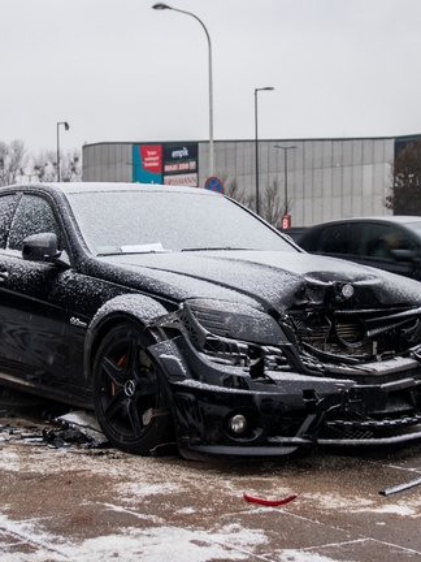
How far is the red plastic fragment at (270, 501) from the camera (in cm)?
439.1
